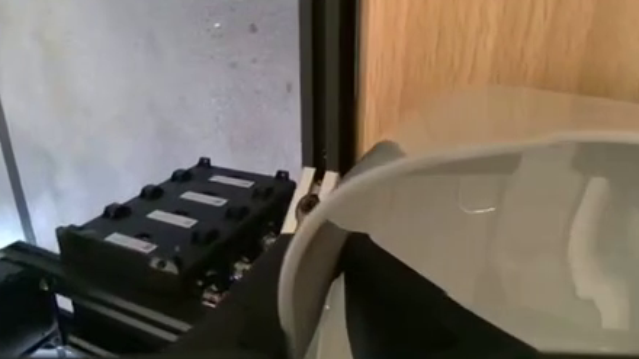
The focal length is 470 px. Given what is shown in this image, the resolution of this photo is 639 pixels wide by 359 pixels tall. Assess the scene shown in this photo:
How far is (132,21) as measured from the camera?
1.344 m

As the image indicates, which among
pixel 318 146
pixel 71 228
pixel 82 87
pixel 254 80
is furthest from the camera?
pixel 82 87

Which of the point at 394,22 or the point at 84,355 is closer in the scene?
the point at 394,22

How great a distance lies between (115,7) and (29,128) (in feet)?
2.308

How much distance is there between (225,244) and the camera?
35.4cm

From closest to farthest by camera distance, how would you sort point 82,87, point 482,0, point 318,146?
point 482,0 < point 318,146 < point 82,87

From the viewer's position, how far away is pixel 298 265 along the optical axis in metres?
0.083

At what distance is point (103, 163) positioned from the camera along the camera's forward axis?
1.621 meters

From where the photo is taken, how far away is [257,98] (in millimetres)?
1274

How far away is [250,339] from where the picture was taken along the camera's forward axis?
0.060 metres

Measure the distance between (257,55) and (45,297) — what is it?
974mm

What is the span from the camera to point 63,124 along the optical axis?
5.355 ft

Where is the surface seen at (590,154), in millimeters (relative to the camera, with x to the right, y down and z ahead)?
(79, -7, 143)

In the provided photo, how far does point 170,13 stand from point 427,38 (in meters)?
1.292

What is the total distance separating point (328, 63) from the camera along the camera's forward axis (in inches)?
8.23

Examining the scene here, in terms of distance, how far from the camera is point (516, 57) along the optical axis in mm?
143

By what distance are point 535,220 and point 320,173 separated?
0.349 feet

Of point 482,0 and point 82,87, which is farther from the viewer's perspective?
point 82,87

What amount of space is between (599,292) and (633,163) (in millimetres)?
46

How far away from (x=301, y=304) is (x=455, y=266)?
3.62 inches

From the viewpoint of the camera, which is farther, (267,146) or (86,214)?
(86,214)

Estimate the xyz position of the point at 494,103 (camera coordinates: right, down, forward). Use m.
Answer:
(0.048, -0.021, 0.133)

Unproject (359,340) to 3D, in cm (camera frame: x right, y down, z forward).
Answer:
(0.7, 3.0, 9.0)
